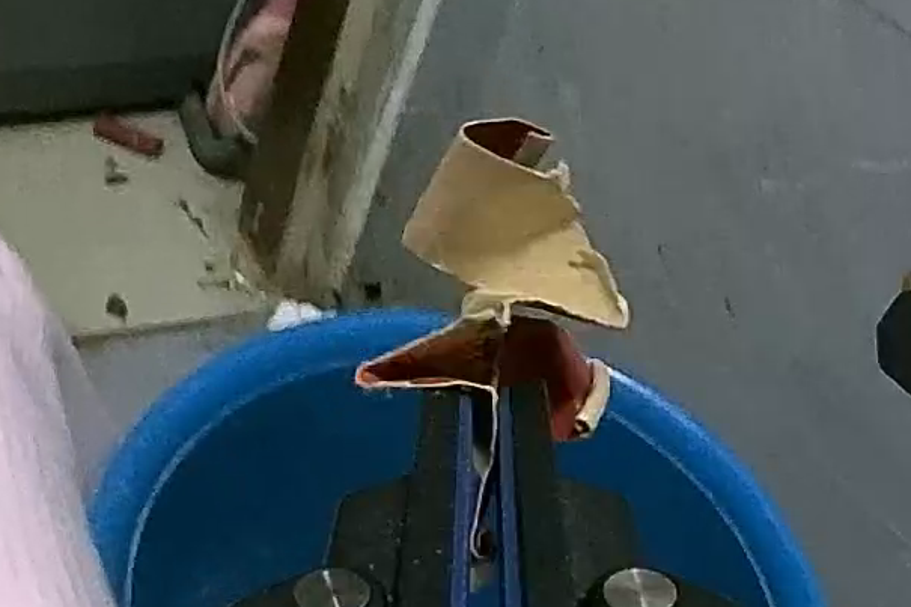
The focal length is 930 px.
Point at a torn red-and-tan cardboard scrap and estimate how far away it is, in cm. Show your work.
Position in the image: (494, 222)
Edge pixels: (403, 242), (626, 303)
Span in pixels = √((626 - 403)² + (303 - 242)²) = 231 px
Actual span ≈ 3.6 cm
Distance from the camera = focal length × actual span / span in pixels = 930 × 3.6 / 231 = 14.5 cm
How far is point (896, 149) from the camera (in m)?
0.601
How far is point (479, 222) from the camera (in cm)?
13.8
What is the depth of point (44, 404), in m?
0.218
